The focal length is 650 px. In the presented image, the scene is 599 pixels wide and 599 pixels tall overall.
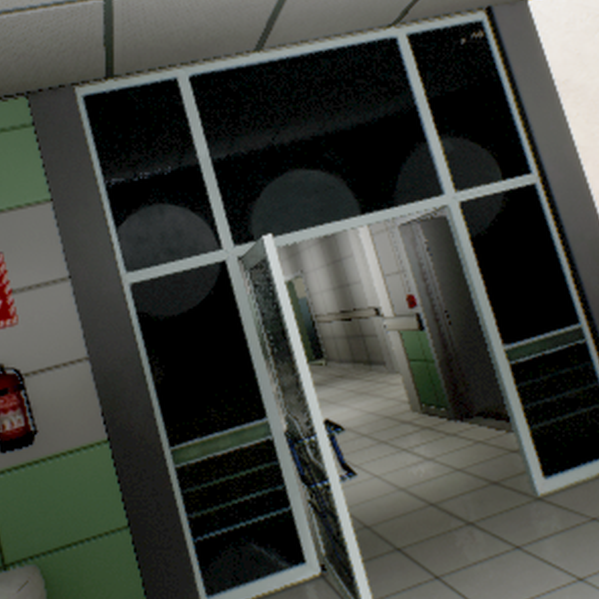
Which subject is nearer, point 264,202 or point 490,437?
point 264,202

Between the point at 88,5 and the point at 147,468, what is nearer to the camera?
the point at 88,5

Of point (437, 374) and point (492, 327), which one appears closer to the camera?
point (492, 327)

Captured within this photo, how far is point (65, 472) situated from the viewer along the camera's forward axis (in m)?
3.76

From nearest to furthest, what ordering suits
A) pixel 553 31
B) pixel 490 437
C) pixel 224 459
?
1. pixel 224 459
2. pixel 553 31
3. pixel 490 437

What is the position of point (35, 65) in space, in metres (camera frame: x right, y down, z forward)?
(-1.51, -1.33, 3.44)

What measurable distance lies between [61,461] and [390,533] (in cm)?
219

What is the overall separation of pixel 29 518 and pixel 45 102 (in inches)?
97.9

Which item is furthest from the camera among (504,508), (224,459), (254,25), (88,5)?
(504,508)

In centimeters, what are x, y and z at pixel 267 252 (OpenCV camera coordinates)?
(-18, -24, 323)

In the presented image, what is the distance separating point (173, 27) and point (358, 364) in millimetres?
9893

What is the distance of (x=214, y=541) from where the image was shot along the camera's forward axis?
4009 mm

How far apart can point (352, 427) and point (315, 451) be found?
455cm

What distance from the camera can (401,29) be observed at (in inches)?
180

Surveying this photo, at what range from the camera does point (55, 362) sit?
378cm

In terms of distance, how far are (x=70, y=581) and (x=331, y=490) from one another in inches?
66.7

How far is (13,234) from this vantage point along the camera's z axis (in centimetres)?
375

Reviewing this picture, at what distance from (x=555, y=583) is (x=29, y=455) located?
283cm

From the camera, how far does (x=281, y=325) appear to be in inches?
137

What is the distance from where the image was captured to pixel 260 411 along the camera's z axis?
414 centimetres

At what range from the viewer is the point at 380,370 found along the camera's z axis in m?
11.9

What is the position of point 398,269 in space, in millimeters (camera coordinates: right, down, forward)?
(1049, -367, 7331)

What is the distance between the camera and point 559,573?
3.53 meters
